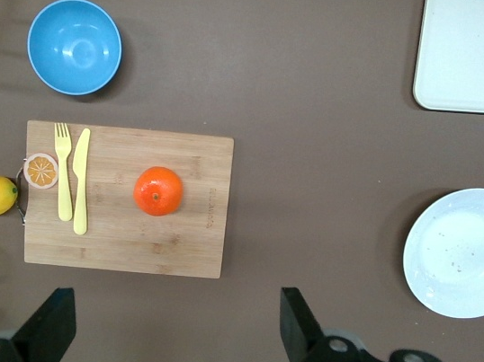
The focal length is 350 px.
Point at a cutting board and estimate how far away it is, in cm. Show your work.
Location: (126, 241)
Edges: (29, 191), (226, 208)
Size in pixels = √((226 - 29)² + (208 - 191)²) = 198 px
Physical size ≈ 32.1 cm
Distance from the camera = focal length · physical size / size in pixels = 350 · 32.1 / 198 = 56.7 cm
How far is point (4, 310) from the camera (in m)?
0.600
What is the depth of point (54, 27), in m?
0.513
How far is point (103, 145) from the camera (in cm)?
55.5
